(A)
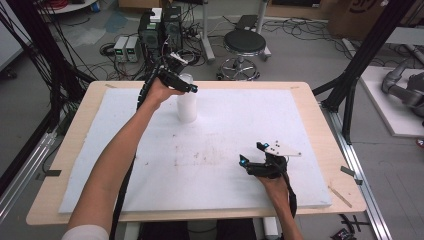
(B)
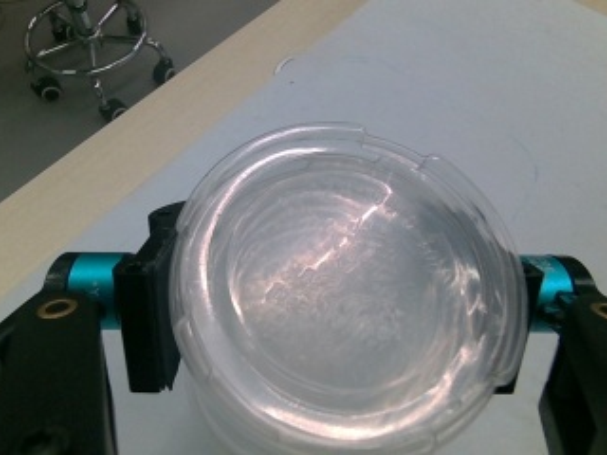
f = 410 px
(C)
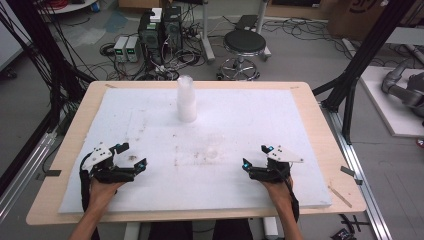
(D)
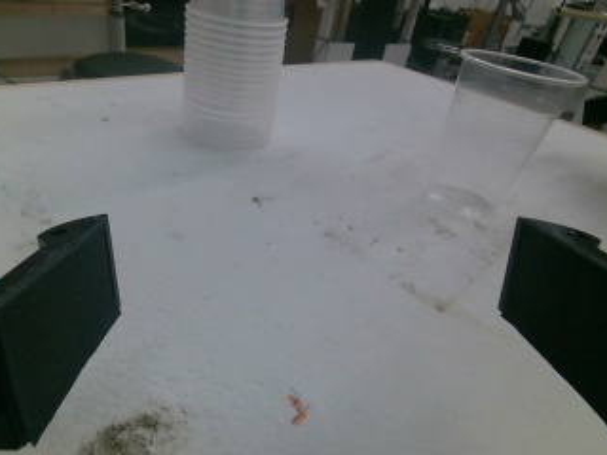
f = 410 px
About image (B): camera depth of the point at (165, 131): 31 centimetres
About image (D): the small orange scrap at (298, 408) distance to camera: 14 centimetres
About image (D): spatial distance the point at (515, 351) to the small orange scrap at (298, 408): 10 centimetres
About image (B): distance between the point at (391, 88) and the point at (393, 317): 28 centimetres
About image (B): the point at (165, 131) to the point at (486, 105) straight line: 25 centimetres
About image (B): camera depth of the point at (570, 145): 32 centimetres
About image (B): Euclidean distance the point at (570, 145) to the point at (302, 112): 20 centimetres
